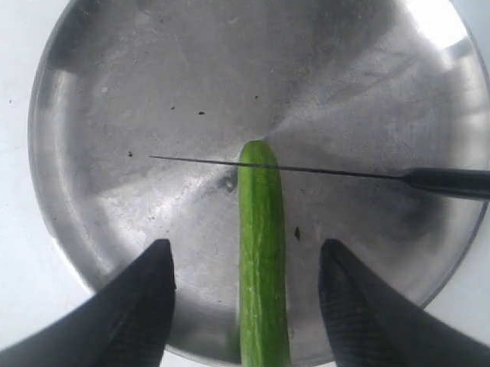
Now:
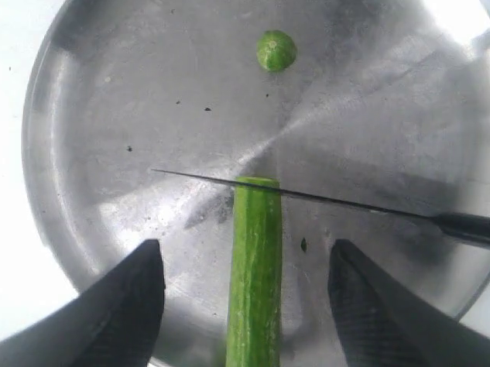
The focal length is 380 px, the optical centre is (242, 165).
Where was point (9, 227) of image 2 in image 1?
[23, 234]
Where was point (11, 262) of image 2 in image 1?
[28, 266]
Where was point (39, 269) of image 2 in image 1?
[55, 271]
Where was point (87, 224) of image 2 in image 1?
[97, 227]
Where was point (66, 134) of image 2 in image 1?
[70, 144]
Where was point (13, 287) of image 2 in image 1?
[31, 289]
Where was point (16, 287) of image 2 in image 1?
[34, 289]
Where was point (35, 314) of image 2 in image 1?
[54, 312]
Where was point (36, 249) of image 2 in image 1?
[50, 253]
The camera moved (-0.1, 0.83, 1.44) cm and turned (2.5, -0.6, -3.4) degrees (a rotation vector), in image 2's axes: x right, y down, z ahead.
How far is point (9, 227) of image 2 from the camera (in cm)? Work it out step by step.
Same point in image 1: (23, 234)
Lens distortion: small
Without the rotation = (23, 234) rotated by (-2.5, 0.6, 3.4) degrees = (22, 238)
Disparity in x = 22 - 9 = 13 px
Pixels from centre = 22 - 242 = -220 px
Depth = (focal length * move right - pixels from centre * move ahead) / disparity = (380 * (-0.1) - (-220) * 1.44) / 13 = (-38 - (-316.8)) / 13 = 278.8 / 13 = 21.4 cm
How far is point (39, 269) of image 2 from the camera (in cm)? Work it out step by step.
Same point in image 1: (55, 271)
Lens distortion: small
Without the rotation = (55, 271) rotated by (-2.5, 0.6, 3.4) degrees = (51, 277)
Disparity in x = 51 - 39 = 12 px
Pixels from centre = 51 - 242 = -191 px
Depth = (focal length * move right - pixels from centre * move ahead) / disparity = (380 * (-0.1) - (-191) * 1.44) / 12 = (-38 - (-275.04)) / 12 = 237.04 / 12 = 19.8 cm
